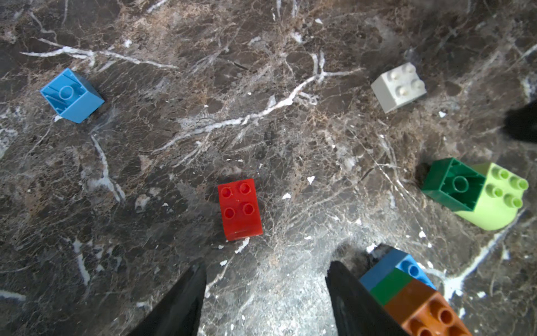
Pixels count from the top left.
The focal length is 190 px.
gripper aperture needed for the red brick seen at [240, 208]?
31 millimeters

